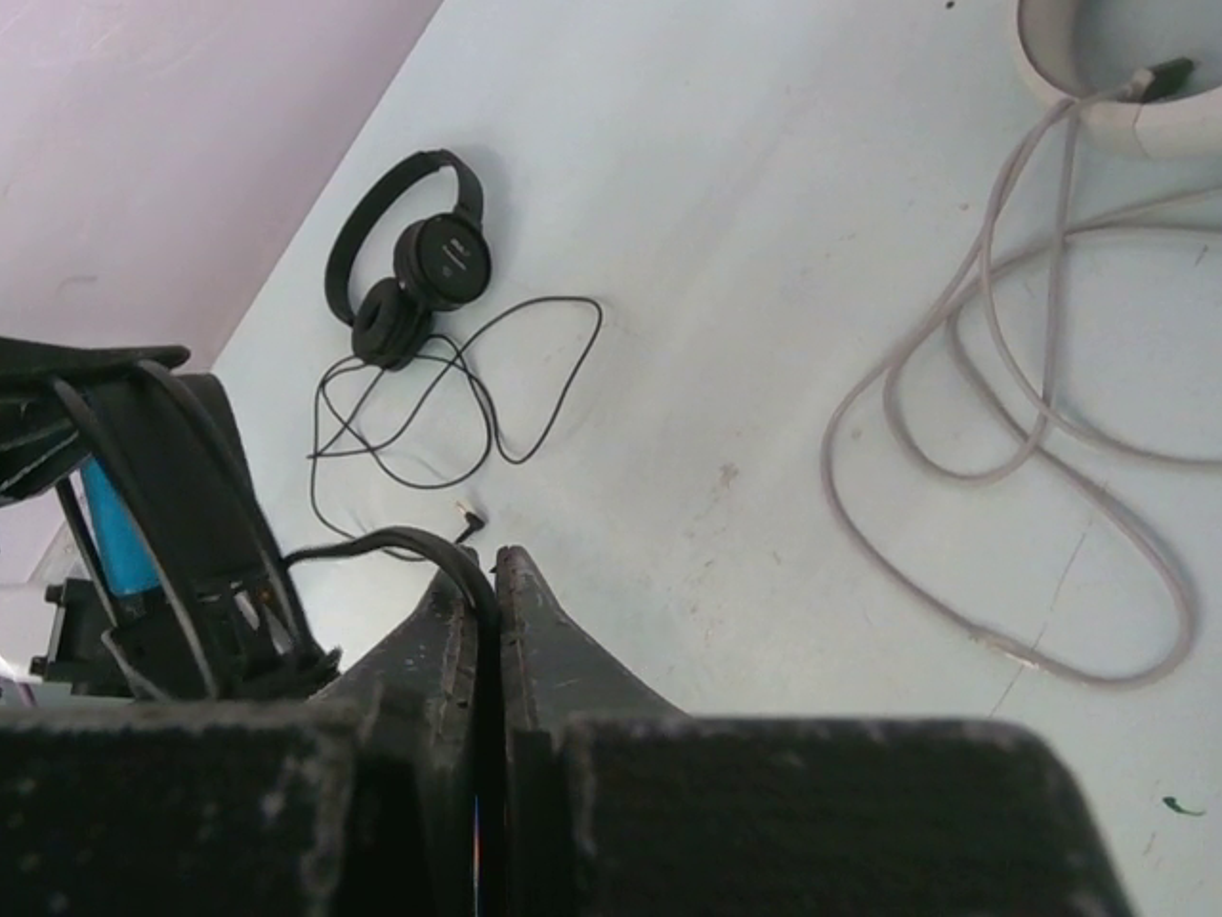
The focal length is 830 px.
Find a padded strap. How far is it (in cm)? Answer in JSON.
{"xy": [434, 161], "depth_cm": 67.2}
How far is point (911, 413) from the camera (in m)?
0.423
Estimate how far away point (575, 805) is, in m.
0.032
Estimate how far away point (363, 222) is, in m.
0.709
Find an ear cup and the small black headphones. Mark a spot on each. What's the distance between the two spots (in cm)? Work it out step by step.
Ear cup: pixel (394, 319), depth ≈ 60.0 cm
Small black headphones: pixel (443, 258), depth ≈ 58.8 cm
Offset in the image plane ≈ 5.6 cm
Depth offset = 60.0 − 58.8 = 1.2 cm
Straight-line distance = √(offset in the image plane² + depth offset²) = √(5.6² + 1.2²) = 5.7 cm
